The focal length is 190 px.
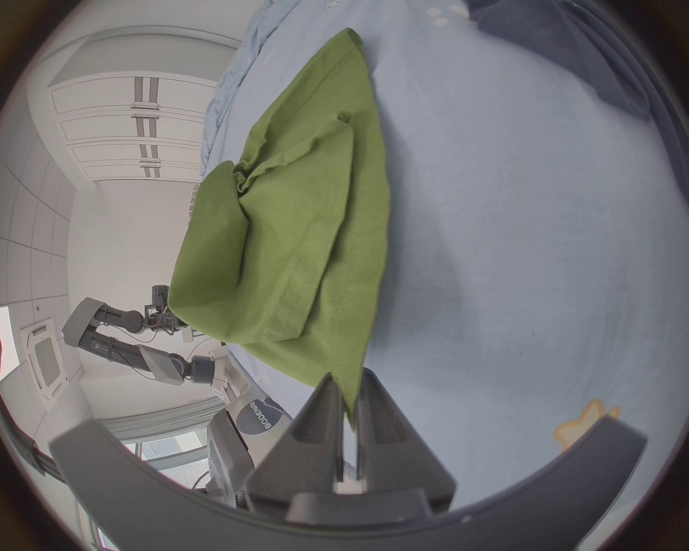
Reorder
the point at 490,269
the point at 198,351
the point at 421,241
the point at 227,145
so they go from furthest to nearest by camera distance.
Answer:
the point at 198,351 → the point at 227,145 → the point at 421,241 → the point at 490,269

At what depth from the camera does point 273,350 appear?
139 millimetres

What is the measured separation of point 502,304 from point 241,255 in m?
0.237

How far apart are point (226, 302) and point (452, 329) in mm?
211

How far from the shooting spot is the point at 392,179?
90 millimetres

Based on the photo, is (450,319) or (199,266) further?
(199,266)

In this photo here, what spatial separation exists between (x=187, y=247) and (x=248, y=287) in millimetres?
85

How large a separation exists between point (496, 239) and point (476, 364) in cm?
5.4

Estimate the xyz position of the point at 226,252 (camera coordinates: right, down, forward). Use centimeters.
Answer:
(-13.3, -2.7, 19.0)

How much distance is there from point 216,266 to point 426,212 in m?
0.209

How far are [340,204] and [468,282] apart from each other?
7.8 cm

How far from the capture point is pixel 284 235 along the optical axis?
0.494 ft

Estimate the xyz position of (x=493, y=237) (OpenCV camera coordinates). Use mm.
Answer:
(60, -16, 61)

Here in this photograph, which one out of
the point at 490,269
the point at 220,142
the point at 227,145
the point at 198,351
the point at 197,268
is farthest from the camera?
the point at 198,351

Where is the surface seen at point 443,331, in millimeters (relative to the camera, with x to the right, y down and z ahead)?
(46, 26, 78)

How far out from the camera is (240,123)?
1.058 ft

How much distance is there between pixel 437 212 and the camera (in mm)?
76

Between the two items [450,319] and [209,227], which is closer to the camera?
[450,319]

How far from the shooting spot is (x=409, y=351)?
0.091 m

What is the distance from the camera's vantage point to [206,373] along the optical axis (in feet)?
1.308

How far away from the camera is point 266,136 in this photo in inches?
6.22

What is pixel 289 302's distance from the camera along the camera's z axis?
0.122 metres

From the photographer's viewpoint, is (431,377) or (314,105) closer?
(431,377)
